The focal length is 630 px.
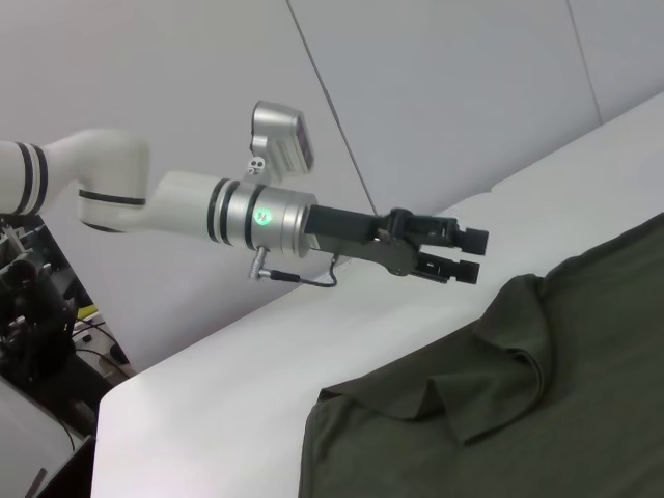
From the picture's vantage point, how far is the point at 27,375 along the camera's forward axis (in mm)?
1745

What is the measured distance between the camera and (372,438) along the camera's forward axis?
0.469m

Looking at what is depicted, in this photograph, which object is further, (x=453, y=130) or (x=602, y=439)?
(x=453, y=130)

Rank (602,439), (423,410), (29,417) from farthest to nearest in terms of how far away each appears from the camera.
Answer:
(29,417) → (423,410) → (602,439)

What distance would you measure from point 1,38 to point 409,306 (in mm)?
544

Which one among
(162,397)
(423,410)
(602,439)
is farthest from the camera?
(162,397)

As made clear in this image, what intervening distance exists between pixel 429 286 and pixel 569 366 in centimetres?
24.7

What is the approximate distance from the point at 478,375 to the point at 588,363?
8.0cm

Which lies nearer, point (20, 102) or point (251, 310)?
point (20, 102)

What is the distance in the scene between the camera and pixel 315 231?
46.4cm

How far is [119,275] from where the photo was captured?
818mm

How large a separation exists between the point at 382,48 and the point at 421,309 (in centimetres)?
39.6

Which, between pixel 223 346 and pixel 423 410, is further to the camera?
pixel 223 346

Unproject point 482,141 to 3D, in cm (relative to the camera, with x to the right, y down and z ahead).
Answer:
(21.2, -16.0, 92.3)

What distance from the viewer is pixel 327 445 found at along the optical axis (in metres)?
0.483

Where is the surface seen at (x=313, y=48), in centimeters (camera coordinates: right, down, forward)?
(-3.2, -26.5, 82.6)

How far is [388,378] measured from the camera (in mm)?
530

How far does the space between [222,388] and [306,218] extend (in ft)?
0.922

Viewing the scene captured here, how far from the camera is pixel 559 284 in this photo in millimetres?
553

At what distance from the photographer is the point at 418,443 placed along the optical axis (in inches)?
17.43

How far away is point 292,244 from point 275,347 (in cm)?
26.4

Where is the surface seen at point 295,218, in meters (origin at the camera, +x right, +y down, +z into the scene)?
(-0.032, -0.024, 0.469)

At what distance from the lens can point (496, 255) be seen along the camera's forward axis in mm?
684
